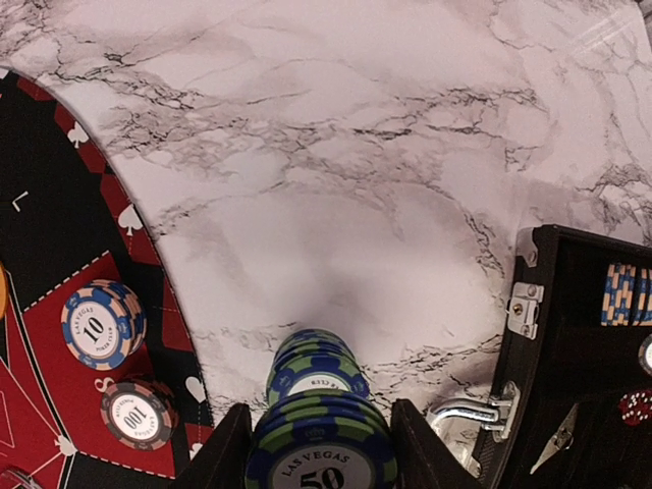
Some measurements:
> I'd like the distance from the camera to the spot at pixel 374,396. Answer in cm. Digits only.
17.3
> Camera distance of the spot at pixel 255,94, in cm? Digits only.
16.6
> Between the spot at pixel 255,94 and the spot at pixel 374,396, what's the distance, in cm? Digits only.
16.9
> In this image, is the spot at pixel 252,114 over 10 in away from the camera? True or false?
false
